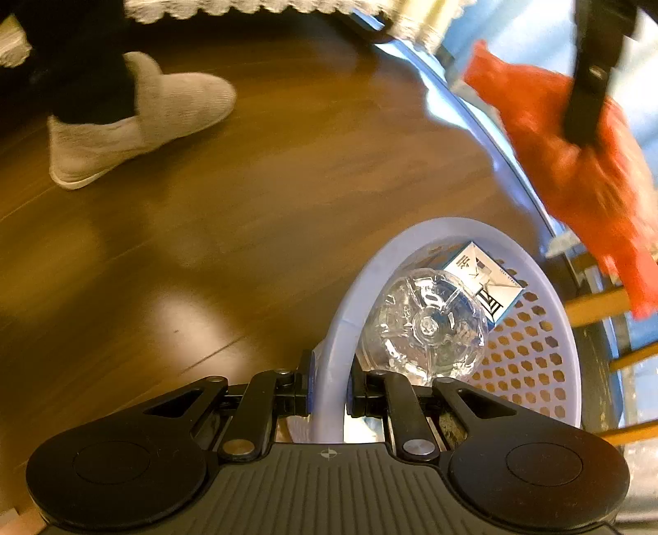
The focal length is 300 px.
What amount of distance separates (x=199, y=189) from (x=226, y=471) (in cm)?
34.2

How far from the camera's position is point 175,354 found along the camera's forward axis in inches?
10.45

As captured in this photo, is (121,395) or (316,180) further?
(316,180)

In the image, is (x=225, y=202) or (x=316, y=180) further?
(x=316, y=180)

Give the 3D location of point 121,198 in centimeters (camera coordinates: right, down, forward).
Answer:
(-23.7, -10.1, 28.5)

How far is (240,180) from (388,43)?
0.65m

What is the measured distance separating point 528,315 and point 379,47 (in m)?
0.82

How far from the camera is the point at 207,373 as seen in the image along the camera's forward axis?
27.3 centimetres

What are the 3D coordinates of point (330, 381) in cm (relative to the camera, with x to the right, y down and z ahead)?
(0.1, 3.5, 10.9)

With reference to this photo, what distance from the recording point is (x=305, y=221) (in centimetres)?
36.9

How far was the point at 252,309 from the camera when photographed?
31.1 cm

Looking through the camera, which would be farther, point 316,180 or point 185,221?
point 316,180

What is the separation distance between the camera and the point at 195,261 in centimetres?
30.1

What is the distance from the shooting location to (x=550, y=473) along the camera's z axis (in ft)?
0.12

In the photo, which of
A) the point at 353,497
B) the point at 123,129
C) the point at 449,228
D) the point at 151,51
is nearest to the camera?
the point at 353,497

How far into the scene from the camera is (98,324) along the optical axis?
0.24 m

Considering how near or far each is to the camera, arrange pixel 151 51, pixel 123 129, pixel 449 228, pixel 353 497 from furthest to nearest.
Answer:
pixel 151 51 > pixel 123 129 > pixel 449 228 > pixel 353 497

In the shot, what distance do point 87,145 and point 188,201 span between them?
0.15 metres

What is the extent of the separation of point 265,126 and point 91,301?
1.063 ft

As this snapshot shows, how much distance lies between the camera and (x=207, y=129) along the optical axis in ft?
1.17

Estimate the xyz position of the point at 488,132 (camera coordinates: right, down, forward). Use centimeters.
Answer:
(45.3, -43.2, 69.7)

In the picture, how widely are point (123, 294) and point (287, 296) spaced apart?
17.6 cm

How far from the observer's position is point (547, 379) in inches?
7.72
